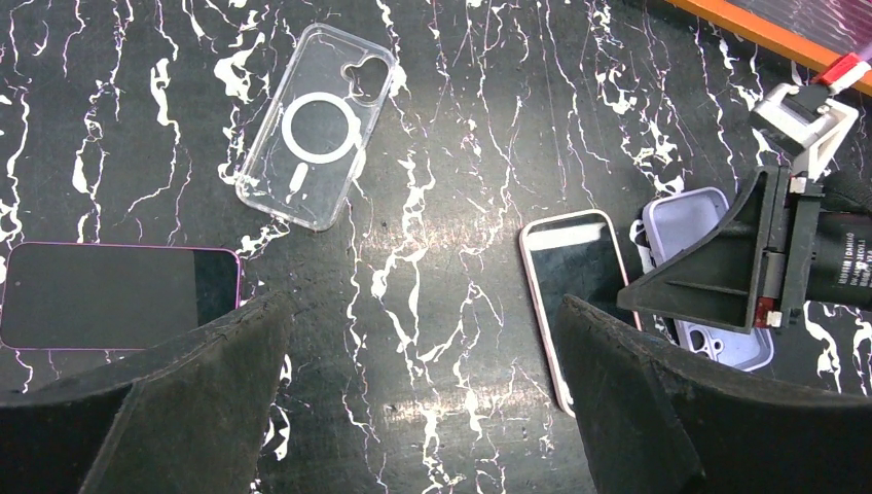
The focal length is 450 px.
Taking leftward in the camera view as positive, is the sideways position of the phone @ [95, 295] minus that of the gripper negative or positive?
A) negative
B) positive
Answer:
B
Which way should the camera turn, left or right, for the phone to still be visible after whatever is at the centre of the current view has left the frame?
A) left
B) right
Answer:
A
